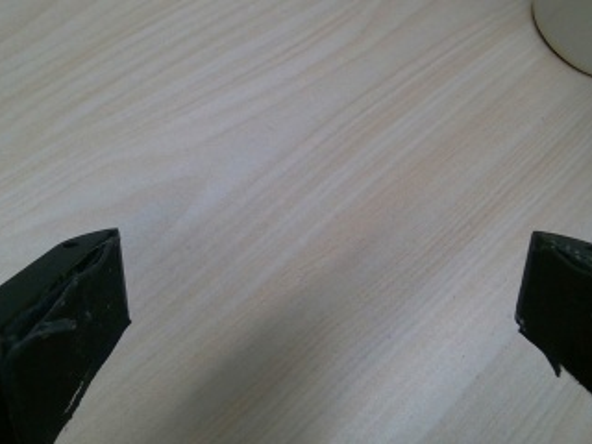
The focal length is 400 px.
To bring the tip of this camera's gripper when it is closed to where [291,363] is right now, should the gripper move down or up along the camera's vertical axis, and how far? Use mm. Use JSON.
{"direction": "down", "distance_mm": 46}

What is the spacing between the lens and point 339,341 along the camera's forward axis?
0.16m

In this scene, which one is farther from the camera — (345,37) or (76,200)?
(345,37)

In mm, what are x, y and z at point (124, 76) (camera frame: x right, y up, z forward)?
(-79, 67, 183)

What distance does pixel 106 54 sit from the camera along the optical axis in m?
0.19

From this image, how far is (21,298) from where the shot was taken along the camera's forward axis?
6.2cm

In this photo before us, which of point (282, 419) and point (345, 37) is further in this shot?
point (345, 37)

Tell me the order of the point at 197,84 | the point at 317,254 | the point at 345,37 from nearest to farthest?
the point at 317,254, the point at 197,84, the point at 345,37

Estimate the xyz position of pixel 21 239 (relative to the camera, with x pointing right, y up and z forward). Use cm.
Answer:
(-10.6, -0.7, 15.1)

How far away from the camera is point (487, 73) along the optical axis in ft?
0.72

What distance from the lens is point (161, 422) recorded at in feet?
0.45

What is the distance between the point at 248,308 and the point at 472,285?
9.6cm

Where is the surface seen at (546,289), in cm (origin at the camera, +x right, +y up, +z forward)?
(4.7, -1.3, 7.6)

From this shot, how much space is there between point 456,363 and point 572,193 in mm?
109

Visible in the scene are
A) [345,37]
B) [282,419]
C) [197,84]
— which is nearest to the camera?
[282,419]

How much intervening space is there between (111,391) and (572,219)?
213 mm

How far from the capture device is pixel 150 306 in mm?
150

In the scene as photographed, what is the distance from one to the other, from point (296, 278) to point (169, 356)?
0.06m

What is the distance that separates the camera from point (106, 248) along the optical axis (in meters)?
0.08

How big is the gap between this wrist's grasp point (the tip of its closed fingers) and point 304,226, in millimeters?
58

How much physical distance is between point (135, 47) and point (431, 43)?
0.15m

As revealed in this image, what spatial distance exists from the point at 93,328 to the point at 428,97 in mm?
189

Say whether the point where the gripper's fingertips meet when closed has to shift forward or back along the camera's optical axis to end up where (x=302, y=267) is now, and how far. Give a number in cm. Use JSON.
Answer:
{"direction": "forward", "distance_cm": 5.1}

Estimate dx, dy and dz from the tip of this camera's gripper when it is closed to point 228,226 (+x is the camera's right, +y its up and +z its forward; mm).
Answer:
(-34, 6, 52)

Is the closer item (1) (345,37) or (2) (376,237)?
(2) (376,237)

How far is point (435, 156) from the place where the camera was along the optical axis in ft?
0.64

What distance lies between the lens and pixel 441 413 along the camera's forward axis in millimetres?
153
